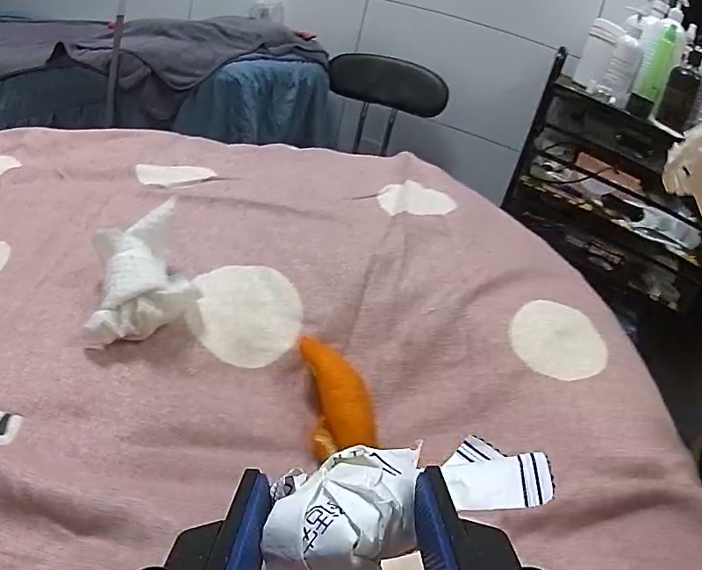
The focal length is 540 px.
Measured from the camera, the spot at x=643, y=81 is 34.3 in away.
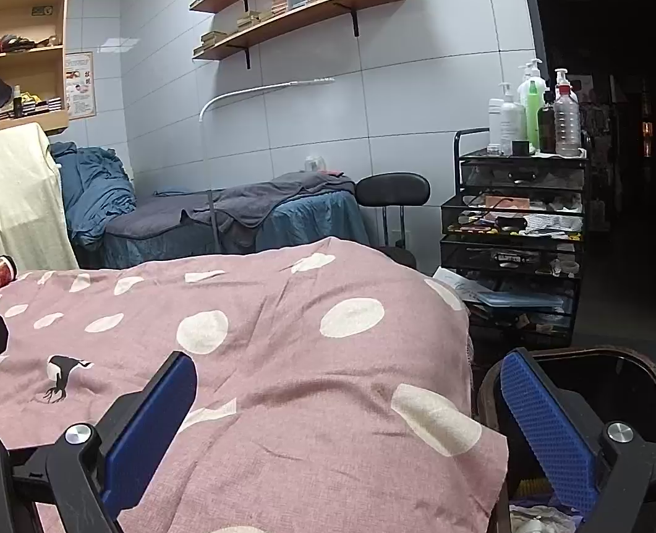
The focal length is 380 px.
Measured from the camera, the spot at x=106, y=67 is 101.6 in away.
